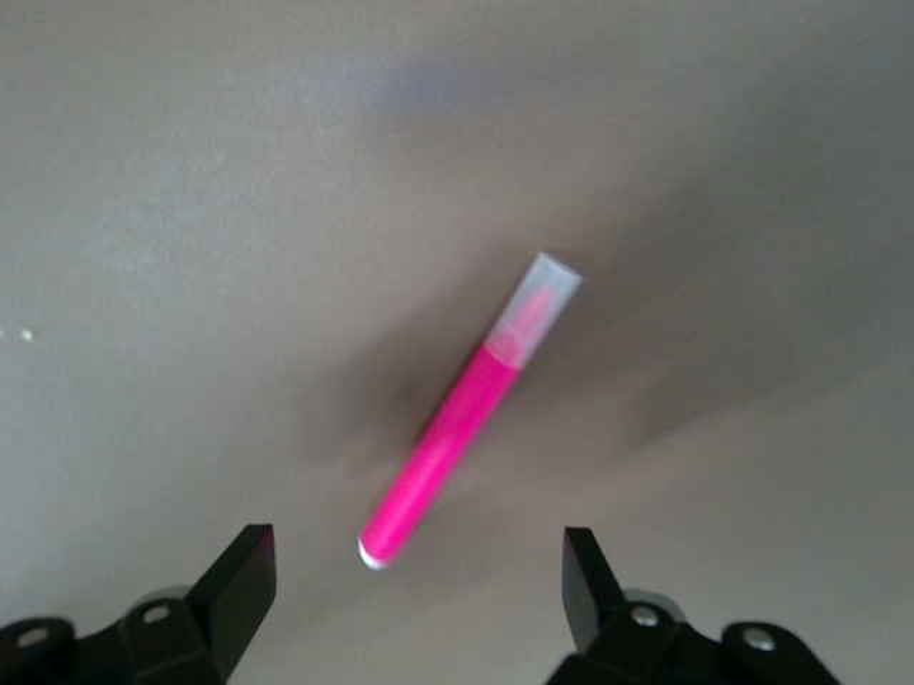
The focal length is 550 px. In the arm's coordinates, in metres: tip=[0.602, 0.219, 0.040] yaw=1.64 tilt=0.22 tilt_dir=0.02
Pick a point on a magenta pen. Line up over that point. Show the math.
Magenta pen: at (547, 286)
Spot straight below the gripper: (430, 479)
Error right in the image ≈ 0.040 m
Error up in the image ≈ 0.068 m
Image right, in the arm's axes = (cos(yaw), sin(yaw)) = (cos(1.64), sin(1.64)) = (-0.069, 0.998)
Image up, in the arm's axes = (-sin(yaw), cos(yaw)) = (-0.998, -0.069)
Move = error right * image right + error up * image up = 0.040 * (-0.069, 0.998) + 0.068 * (-0.998, -0.069) = (-0.071, 0.035) m
Goal = tip + move = (0.602, 0.219) + (-0.071, 0.035) = (0.531, 0.254) m
Distance to move = sqrt((-0.071)^2 + 0.035^2) = 0.079 m
Lined up to begin with (within 0.02 m)? 0.079 >= 0.02, so no
